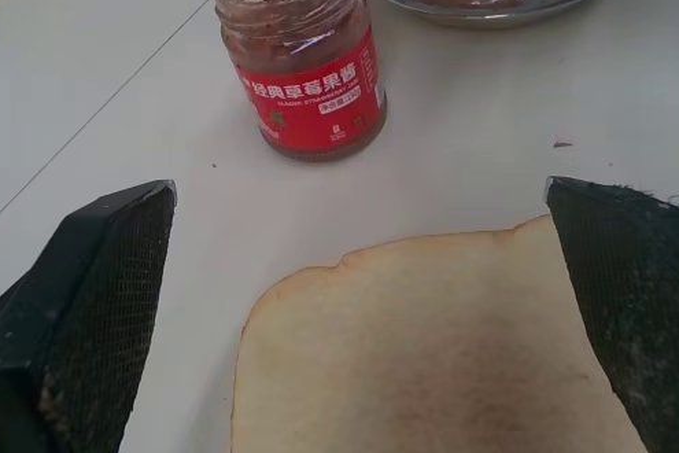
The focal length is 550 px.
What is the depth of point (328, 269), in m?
0.180
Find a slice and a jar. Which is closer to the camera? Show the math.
Slice: pixel (431, 354), depth ≈ 15.5 cm
Jar: pixel (299, 48), depth ≈ 18.5 cm
Depths: 15.5 < 18.5
Answer: slice
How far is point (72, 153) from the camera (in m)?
0.271
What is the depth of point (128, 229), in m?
0.079
